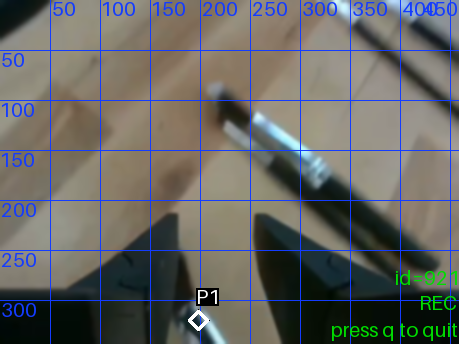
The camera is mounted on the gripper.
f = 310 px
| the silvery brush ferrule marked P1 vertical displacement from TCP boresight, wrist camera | Down by 45 millimetres |
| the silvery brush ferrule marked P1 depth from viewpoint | 127 millimetres |
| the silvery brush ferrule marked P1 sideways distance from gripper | Left by 7 millimetres |
